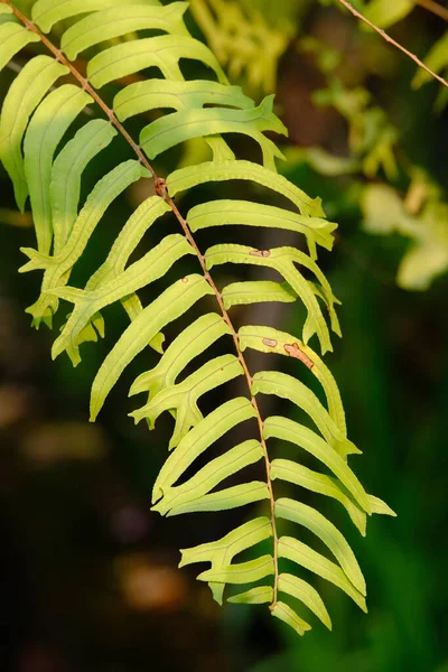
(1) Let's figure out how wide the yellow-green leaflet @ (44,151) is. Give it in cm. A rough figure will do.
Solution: Close to 1 cm.
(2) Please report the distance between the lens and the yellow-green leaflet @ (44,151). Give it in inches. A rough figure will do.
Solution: The depth is 18 in.
